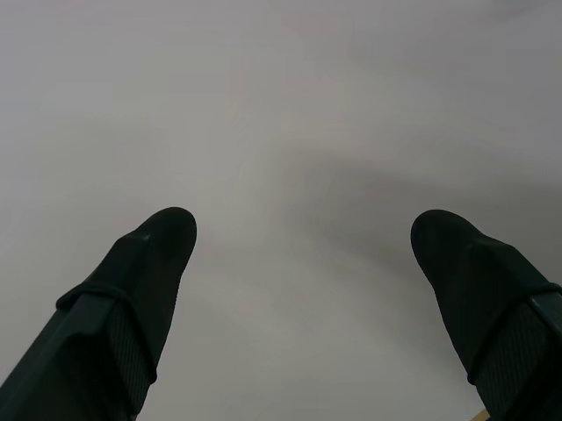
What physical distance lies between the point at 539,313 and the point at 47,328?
0.277 feet

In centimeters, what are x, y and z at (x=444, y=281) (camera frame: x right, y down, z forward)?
(4.1, 1.8, 8.6)

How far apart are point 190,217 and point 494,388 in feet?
0.275

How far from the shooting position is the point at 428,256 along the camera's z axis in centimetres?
9.6

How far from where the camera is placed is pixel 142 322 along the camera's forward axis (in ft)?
0.221

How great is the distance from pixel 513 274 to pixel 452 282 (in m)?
0.018

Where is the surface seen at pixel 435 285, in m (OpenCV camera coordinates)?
(0.041, 0.019, 0.090)

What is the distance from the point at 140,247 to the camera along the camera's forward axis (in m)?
0.073

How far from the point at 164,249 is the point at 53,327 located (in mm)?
28

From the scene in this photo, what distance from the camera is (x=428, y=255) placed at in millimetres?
95

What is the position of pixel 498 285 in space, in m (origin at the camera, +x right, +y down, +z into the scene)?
(0.043, 0.014, 0.067)

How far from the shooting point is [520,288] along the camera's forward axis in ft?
0.206

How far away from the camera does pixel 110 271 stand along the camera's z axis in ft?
0.216

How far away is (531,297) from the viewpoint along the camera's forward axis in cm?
6.1

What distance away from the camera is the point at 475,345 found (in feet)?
0.236

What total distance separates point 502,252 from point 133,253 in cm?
7.6

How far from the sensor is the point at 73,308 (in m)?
0.060

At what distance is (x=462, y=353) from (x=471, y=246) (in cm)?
2.4
